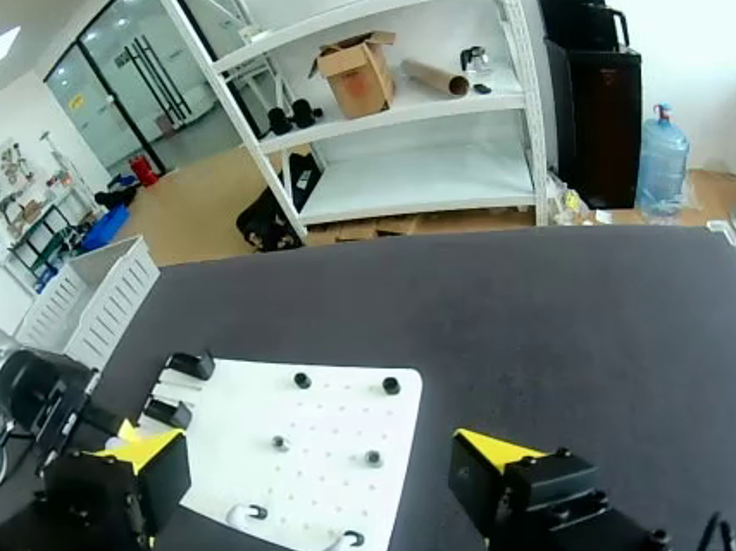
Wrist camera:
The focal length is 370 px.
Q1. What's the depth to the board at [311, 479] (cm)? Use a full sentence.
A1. The range from the camera to the board at [311, 479] is 24.3 cm.

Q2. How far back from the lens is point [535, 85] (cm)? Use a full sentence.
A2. The estimated depth of point [535, 85] from the camera is 99.9 cm.

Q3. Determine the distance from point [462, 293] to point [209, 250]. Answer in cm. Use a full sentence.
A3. Measured point to point, point [462, 293] and point [209, 250] are 207.9 cm apart.

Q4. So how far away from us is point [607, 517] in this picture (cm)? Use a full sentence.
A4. Point [607, 517] lies at roughly 5.1 cm from the camera.

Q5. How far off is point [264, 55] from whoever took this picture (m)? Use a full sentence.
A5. Point [264, 55] sits 1.529 m from the camera.

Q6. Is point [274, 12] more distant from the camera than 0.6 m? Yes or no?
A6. yes

